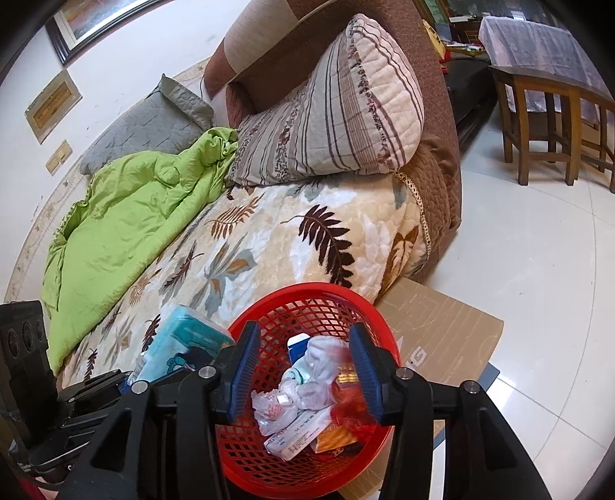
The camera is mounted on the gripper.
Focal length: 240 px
> Distance of the surface at (199,91) from the lens? Give it in m.
0.840 m
> distance from camera to the surface at (473,375)? Give it in m.
0.227 m
> the depth at the surface at (168,139)? Give it in m.
0.788 m
> How far away does the surface at (383,226) sit from the point where this was shot? Give it in m.
0.323 m
